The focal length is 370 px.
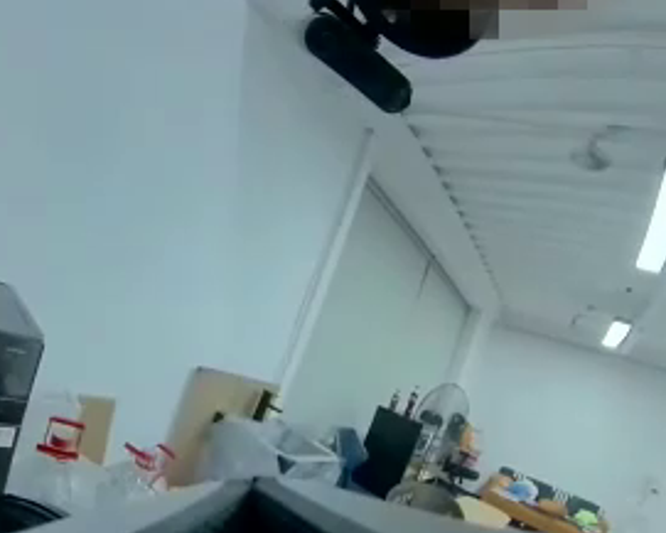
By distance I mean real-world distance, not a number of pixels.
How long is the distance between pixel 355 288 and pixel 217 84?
68.70 inches

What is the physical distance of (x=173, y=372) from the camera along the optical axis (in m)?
1.472

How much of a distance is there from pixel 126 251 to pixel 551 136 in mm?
2400

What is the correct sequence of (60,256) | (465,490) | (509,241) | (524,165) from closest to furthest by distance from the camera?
1. (60,256)
2. (524,165)
3. (509,241)
4. (465,490)

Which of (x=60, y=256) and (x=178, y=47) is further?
(x=178, y=47)

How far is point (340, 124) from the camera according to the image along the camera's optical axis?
2.184 meters

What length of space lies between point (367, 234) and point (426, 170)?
661mm

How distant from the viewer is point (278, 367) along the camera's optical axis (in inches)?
80.83

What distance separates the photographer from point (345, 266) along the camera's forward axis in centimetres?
262.6

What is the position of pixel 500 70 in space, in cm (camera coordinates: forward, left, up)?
(184.6, -90.4, 102.7)

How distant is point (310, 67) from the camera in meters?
1.911

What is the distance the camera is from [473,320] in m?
5.318

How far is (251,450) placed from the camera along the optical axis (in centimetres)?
147.7

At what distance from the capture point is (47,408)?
32.48 inches

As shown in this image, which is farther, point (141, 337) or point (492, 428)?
point (492, 428)

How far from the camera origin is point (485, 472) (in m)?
4.913

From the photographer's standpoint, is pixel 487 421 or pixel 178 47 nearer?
pixel 178 47

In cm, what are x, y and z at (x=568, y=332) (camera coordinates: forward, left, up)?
(509.2, -344.4, -88.5)

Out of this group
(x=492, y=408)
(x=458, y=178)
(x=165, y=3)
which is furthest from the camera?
(x=492, y=408)

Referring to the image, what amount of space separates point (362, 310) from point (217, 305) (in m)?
1.502

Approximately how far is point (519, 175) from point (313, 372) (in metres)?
2.043

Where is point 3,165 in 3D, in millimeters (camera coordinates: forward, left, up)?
(852, 997, 347)

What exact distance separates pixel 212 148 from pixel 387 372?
270.2 centimetres
